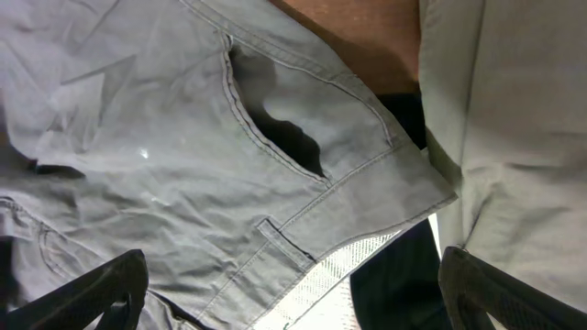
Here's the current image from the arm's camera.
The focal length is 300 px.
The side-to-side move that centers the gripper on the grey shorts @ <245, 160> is 2.7 centimetres to the left.
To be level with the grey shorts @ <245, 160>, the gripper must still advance 8.7 centimetres.
